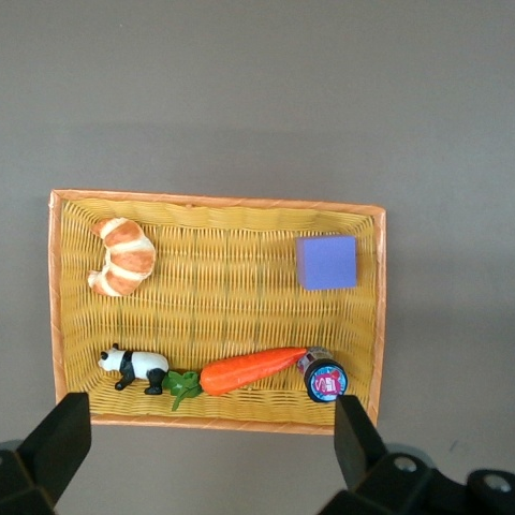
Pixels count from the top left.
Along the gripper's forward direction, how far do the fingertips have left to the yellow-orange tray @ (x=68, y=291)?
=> 13.6 in
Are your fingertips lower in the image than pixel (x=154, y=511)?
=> no
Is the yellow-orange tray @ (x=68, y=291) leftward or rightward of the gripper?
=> left
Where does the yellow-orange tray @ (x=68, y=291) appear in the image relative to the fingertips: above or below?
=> above
